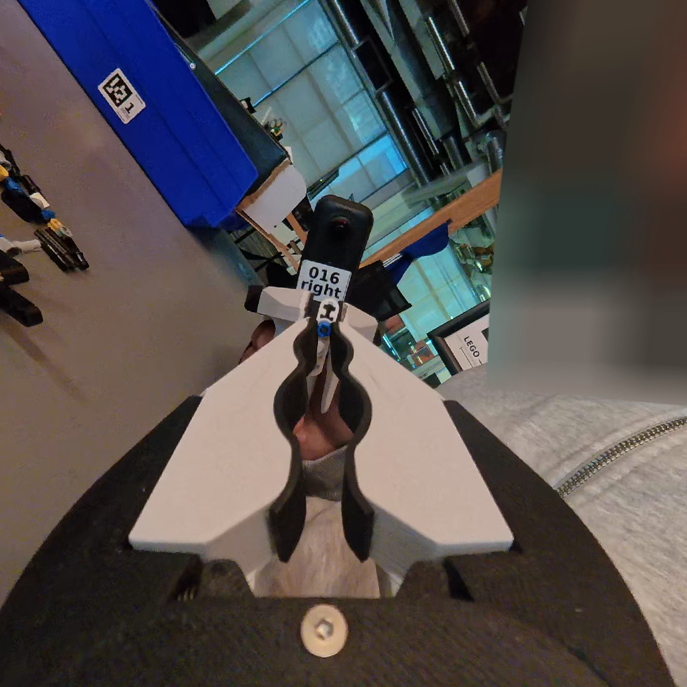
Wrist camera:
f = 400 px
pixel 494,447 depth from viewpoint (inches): 3.2
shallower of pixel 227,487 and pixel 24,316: pixel 227,487
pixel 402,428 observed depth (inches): 3.4
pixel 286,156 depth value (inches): 18.7
